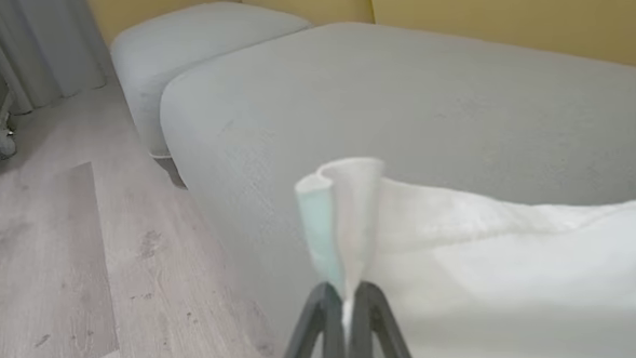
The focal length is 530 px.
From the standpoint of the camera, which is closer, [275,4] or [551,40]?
[551,40]

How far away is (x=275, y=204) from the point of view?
0.608 metres

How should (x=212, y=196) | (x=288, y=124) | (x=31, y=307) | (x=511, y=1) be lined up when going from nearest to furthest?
(x=288, y=124)
(x=212, y=196)
(x=511, y=1)
(x=31, y=307)

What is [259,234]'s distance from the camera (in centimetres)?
62.4

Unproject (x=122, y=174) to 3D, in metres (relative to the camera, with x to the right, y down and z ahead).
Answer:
(-0.651, -0.010, 1.805)

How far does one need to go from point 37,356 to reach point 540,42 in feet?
3.620

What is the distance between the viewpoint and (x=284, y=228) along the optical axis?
0.566 meters

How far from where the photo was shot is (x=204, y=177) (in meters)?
0.887

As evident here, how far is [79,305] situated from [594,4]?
113.0cm

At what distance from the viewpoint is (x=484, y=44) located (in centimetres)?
91.9

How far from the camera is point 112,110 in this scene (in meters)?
2.607

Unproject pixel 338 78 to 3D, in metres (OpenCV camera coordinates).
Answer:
(0.033, -0.160, 0.886)

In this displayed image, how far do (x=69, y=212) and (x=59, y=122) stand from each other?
47.30 inches

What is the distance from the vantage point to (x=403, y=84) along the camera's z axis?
0.777 metres

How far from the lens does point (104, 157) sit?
2015 mm

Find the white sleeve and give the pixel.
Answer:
[570,352]

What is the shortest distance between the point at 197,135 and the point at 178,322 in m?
0.361

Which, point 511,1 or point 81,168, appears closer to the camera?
point 511,1
